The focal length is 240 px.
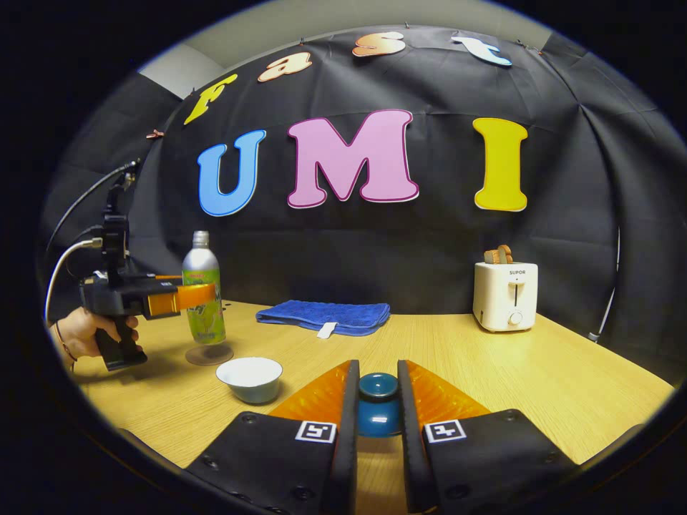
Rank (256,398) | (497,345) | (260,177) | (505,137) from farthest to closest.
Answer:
(260,177) > (505,137) > (497,345) > (256,398)

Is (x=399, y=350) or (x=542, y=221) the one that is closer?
(x=399, y=350)

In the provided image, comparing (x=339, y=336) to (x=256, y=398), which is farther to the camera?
(x=339, y=336)

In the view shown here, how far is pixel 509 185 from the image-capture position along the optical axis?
45.2cm

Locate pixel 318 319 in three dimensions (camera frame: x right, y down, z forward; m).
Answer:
(-0.070, 0.188, 0.599)

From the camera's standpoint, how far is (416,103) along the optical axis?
0.518m

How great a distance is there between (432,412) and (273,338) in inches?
19.24

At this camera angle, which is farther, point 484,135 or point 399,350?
point 484,135

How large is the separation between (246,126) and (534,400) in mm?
1143

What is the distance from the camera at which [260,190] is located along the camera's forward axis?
72.5 cm

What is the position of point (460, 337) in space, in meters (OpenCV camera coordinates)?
(0.242, 0.192, 0.411)

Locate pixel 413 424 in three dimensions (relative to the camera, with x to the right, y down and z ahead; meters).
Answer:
(0.024, 0.075, 0.064)

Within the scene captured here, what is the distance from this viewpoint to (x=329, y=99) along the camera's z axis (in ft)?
1.984

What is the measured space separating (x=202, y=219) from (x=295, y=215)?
0.463 metres

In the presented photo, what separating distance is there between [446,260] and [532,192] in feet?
1.099

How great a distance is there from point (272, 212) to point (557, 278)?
2.974ft

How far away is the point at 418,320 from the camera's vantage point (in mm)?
585

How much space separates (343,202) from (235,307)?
0.597m

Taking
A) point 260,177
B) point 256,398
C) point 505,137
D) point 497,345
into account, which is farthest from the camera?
point 260,177

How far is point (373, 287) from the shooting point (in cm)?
65.7

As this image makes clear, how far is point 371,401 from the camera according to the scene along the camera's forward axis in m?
0.098

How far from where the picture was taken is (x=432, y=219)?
1.856 ft

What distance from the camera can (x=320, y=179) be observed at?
65.3 cm
